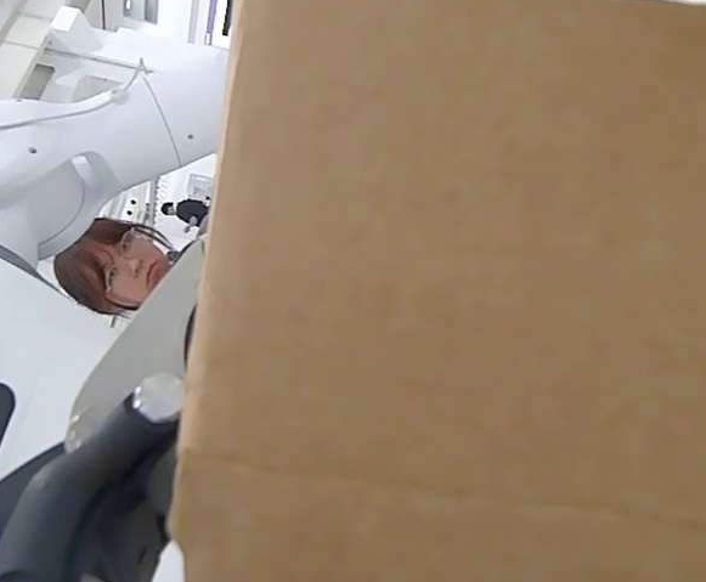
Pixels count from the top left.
Q1. Say which is nearer to the lens: the carton @ 523,406 or pixel 69,333.
A1. The carton @ 523,406.

Q2. Which of pixel 167,267 and pixel 696,451 is at the greater distance from the camera?
A2. Pixel 167,267.

Q3. For pixel 109,574 and pixel 672,39, which is farther from the camera?
A3. Pixel 672,39.

Q4. If I'm looking through this camera, how far away is pixel 521,66, in centimetres?
A4. Around 8.6 centimeters.

Q5. Could you estimate how far pixel 574,135 is from the camera, in centimetres?
A5. Around 8.2 centimeters.

